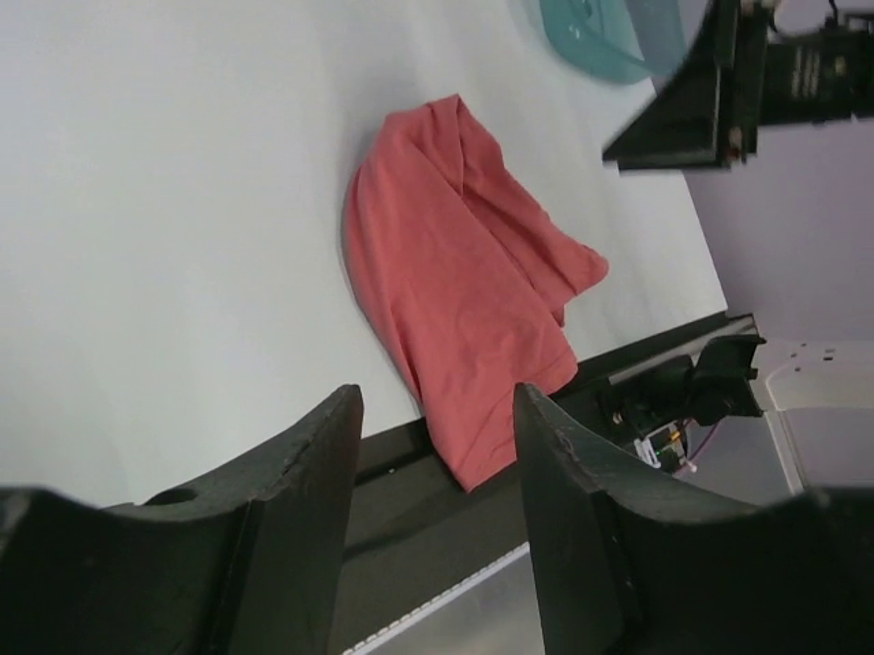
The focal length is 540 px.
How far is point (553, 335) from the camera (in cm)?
55.8
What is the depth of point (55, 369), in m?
0.363
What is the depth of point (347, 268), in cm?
49.7
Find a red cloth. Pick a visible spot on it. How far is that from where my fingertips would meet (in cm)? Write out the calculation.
Where the fingertips would meet: at (435, 395), depth ≈ 14.9 cm
Red cloth: at (466, 276), depth ≈ 53.1 cm
Ahead = object depth - fingertip depth = 53.1 - 14.9 = 38.2 cm
Right of the fingertips ≈ 2.6 cm
Down from the fingertips ≈ -7.3 cm
Total distance = √(ahead² + right² + down²) = √(38.2² + 2.6² + (-7.3)²) = 39.0 cm
